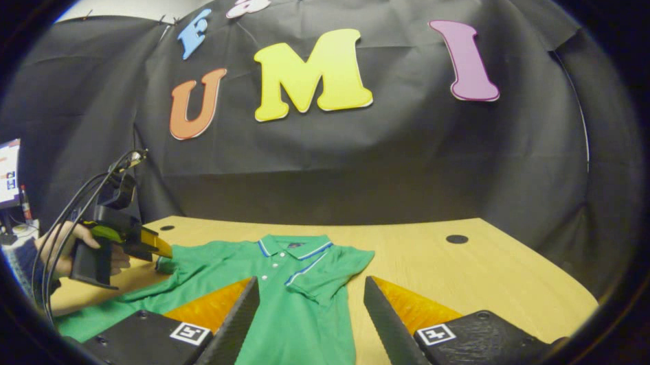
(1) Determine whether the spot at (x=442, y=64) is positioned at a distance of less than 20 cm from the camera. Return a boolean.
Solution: false
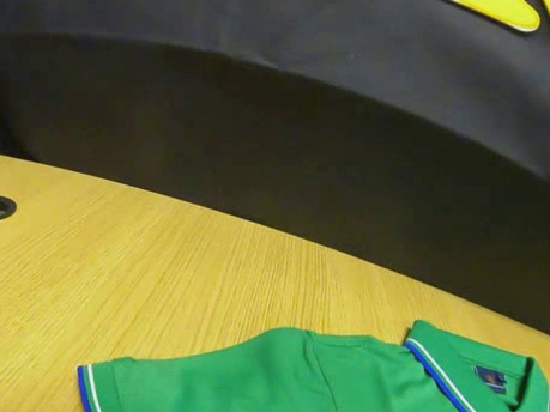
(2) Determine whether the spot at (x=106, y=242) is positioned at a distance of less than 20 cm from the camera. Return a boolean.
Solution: false
